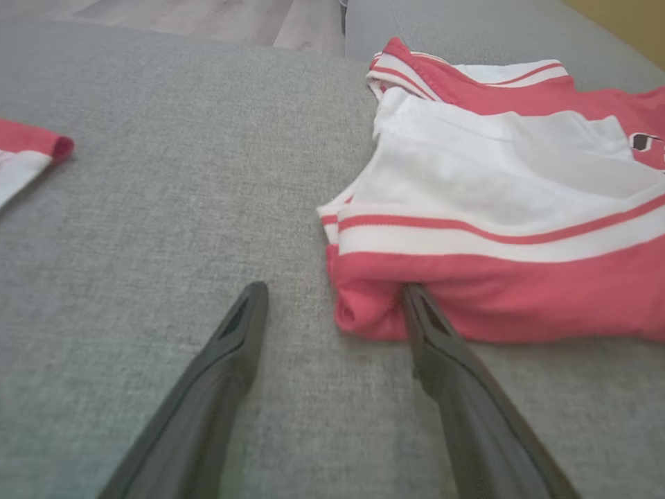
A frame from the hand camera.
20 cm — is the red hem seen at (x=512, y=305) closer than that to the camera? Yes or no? yes
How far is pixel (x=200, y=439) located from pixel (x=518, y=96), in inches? 10.7 in
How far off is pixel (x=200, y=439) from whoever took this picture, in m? 0.059 m
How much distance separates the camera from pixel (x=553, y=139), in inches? 6.4 in
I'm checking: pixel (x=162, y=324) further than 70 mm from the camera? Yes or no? yes
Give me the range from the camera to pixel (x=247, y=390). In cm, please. 8.0 cm
